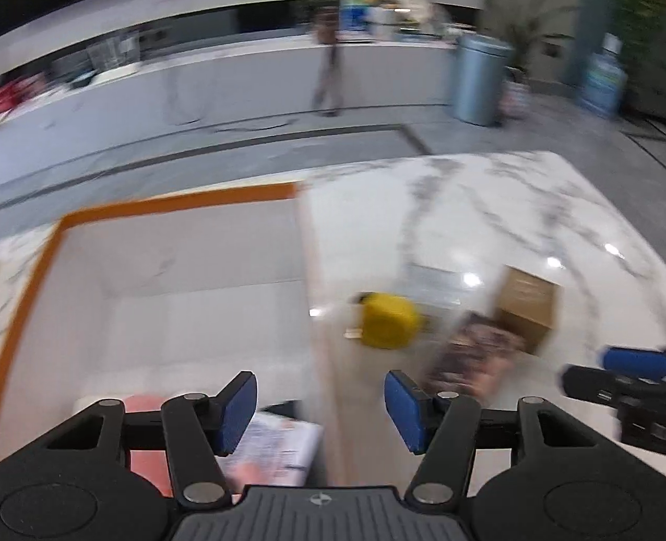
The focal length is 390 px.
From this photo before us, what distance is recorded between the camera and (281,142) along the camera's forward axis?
4.750 ft

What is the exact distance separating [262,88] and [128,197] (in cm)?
71.4

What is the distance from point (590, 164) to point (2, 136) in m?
2.685

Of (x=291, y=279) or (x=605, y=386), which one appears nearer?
(x=605, y=386)

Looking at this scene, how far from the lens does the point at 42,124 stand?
124.8 centimetres

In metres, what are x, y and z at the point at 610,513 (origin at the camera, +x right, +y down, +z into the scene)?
(0.048, 0.041, 0.044)

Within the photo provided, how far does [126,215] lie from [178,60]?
4.655 feet

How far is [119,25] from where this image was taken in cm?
128.2

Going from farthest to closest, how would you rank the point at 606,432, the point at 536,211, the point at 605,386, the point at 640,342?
the point at 536,211 > the point at 640,342 > the point at 606,432 > the point at 605,386

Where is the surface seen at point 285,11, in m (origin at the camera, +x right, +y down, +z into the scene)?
(-0.206, -1.200, 1.511)

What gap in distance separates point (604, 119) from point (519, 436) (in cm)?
279.1

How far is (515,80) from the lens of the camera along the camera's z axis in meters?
1.635

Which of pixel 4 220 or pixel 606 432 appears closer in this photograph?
pixel 606 432

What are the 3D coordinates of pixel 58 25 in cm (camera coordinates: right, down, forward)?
(-120.1, -111.3, 115.0)

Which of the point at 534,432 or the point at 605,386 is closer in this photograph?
the point at 534,432

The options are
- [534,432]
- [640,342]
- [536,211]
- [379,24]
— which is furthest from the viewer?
[379,24]

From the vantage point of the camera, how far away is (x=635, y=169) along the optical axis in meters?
1.530

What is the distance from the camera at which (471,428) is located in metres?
0.081

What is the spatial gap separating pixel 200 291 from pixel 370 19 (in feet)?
5.537

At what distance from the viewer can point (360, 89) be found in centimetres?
161.4

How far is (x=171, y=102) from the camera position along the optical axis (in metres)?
1.410

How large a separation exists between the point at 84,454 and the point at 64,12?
6.367ft

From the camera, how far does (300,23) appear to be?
1573mm
